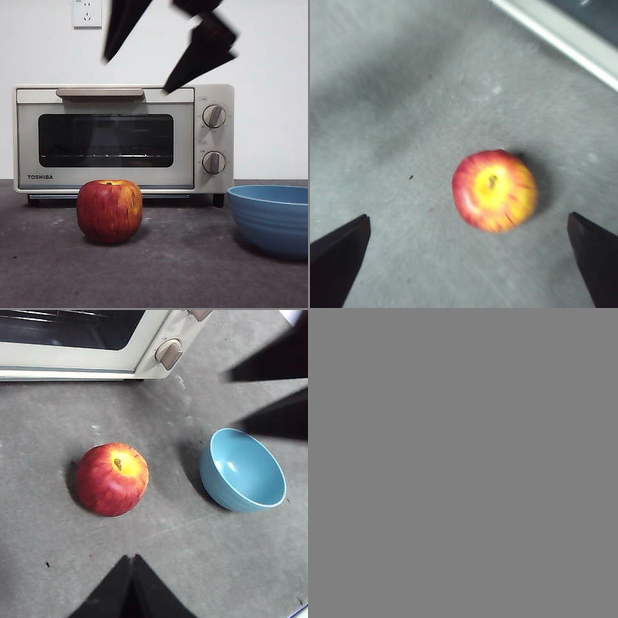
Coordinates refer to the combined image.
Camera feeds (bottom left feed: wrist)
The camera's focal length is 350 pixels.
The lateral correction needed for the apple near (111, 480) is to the left.
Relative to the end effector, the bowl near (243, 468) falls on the right.
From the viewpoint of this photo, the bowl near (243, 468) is five hundred six millimetres away.
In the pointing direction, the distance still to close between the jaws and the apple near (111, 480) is two hundred nine millimetres.
